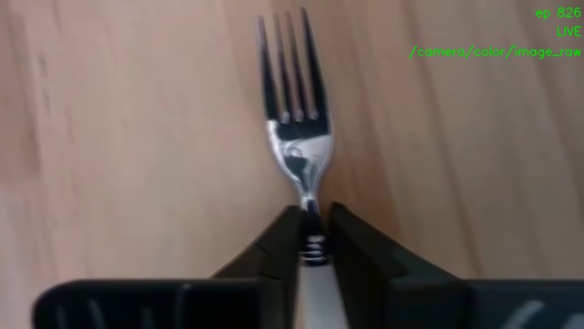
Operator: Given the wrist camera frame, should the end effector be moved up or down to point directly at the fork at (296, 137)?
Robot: Up.
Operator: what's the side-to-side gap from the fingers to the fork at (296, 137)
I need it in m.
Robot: 0.008m to the left.
